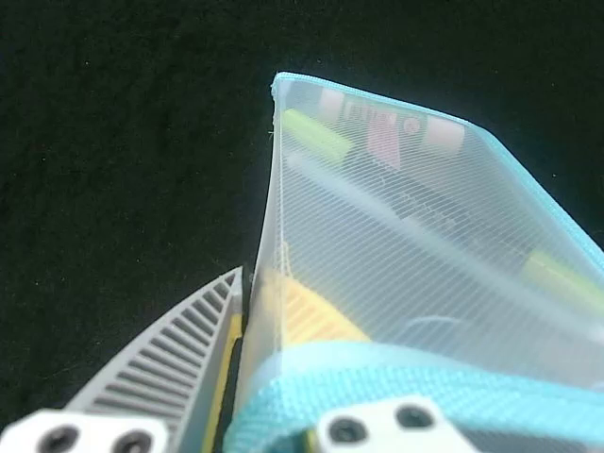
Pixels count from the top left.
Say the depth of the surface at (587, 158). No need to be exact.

27cm

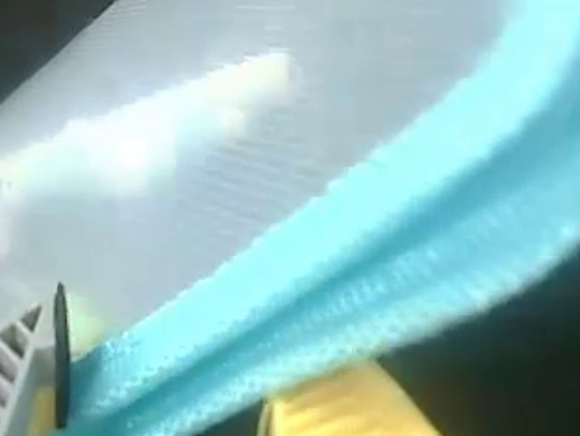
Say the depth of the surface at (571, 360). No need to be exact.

27cm

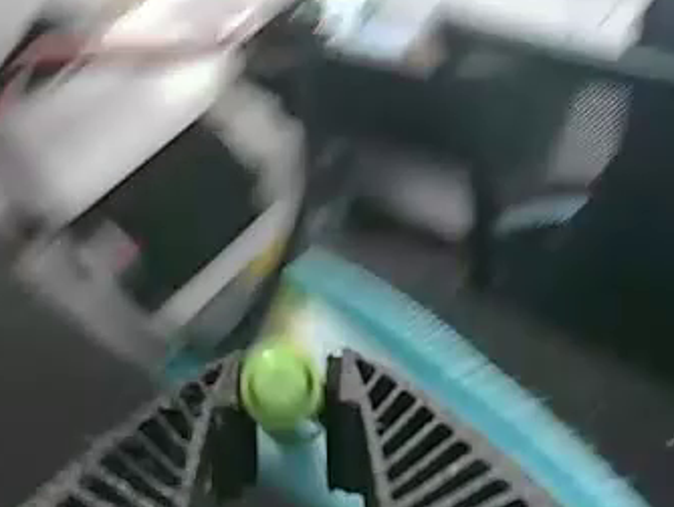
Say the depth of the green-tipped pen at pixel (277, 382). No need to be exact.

12cm

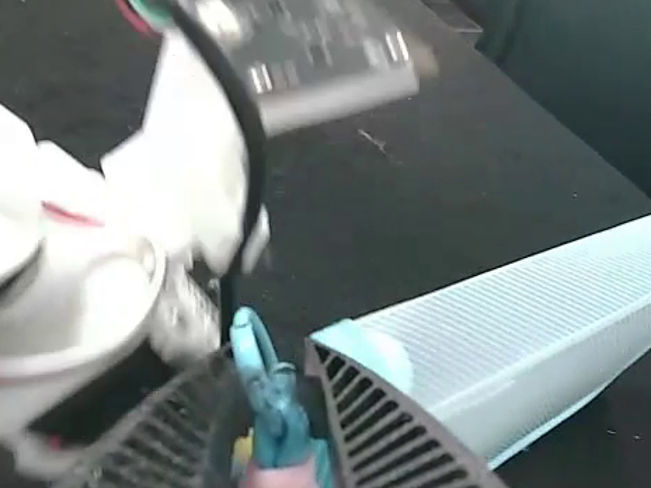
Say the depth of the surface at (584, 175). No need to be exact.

44cm

